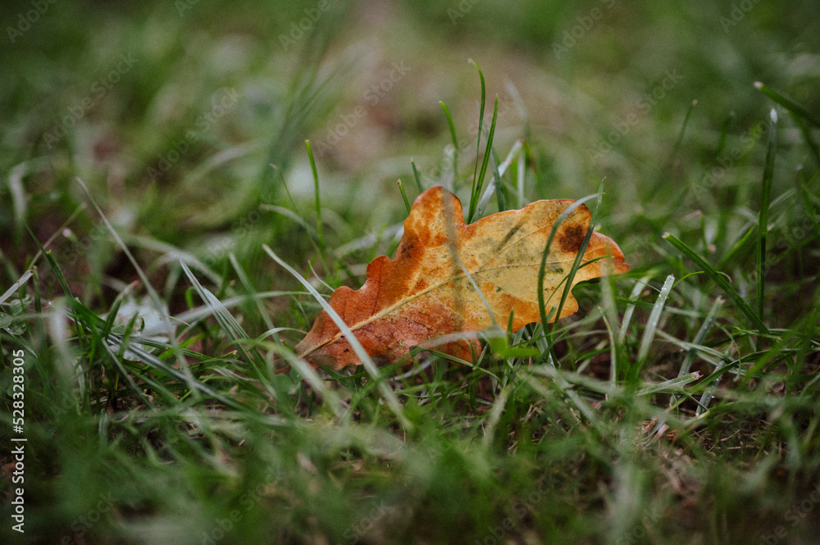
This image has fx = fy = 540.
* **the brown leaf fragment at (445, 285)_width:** 4.8 cm
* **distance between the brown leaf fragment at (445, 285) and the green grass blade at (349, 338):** 3.2 cm
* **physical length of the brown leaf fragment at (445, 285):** 9.4 cm
